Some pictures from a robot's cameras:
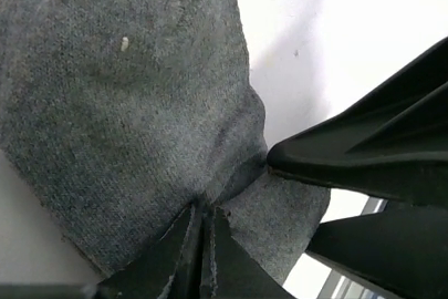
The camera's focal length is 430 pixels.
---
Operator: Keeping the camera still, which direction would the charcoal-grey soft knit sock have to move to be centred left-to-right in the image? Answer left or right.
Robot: right
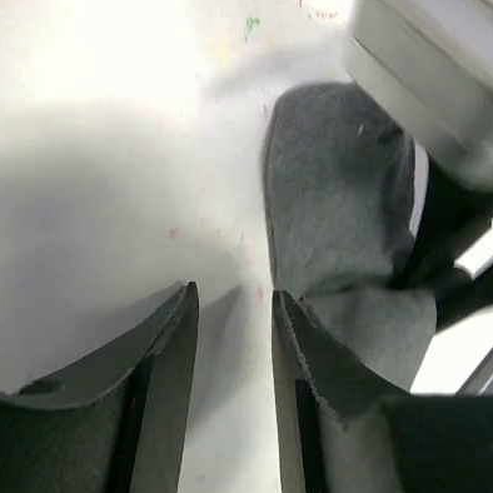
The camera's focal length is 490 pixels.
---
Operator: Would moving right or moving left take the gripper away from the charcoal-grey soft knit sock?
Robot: left
